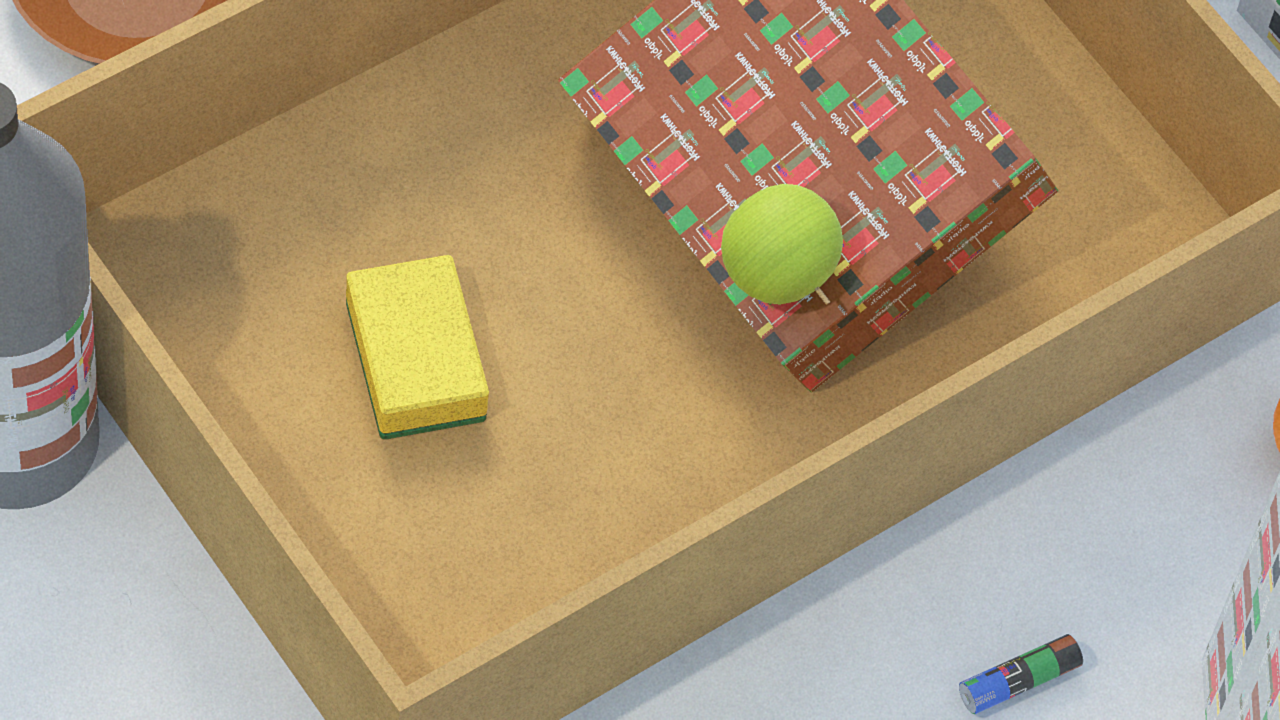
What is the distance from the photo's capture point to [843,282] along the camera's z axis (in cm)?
228.3

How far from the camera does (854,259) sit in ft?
7.496

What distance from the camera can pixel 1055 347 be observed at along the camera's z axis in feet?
7.345

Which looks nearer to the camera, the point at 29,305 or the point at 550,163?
the point at 29,305

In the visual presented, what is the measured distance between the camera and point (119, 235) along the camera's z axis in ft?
7.719

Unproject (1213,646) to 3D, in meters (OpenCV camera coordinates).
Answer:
(0.297, 0.148, 2.243)

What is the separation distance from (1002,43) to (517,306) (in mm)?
332

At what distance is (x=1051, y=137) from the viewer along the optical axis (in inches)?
95.78

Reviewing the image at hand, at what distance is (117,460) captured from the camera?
228.5cm

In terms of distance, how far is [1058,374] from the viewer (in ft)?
7.456

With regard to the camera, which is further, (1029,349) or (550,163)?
(550,163)

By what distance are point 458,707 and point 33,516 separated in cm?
27.8

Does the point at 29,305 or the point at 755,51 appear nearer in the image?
the point at 29,305

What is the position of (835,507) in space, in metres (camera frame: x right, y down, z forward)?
(0.100, 0.076, 2.228)

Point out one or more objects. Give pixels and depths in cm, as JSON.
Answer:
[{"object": "sponge", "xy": [416, 347], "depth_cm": 229.6}]

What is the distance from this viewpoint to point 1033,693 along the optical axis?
7.401 ft

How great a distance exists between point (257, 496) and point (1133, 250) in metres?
0.543

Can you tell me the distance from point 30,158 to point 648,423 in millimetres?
417
